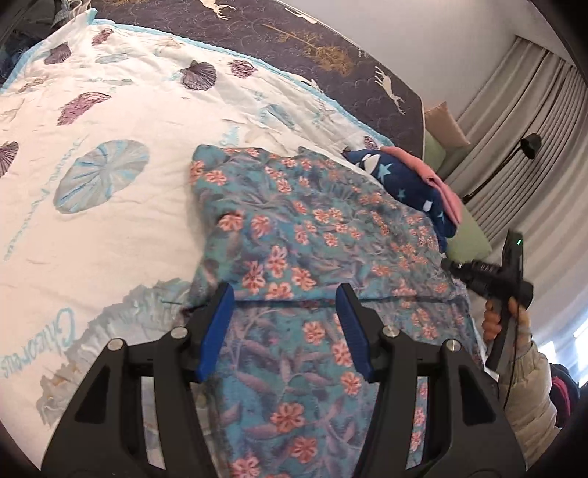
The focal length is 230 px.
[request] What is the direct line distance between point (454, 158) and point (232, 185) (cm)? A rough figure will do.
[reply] 167 centimeters
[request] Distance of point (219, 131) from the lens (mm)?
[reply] 261 millimeters
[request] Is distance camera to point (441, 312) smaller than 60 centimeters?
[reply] Yep
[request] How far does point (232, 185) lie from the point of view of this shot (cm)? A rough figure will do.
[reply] 18 centimeters
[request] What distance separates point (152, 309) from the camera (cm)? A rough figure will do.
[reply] 10 centimeters
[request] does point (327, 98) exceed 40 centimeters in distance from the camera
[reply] Yep
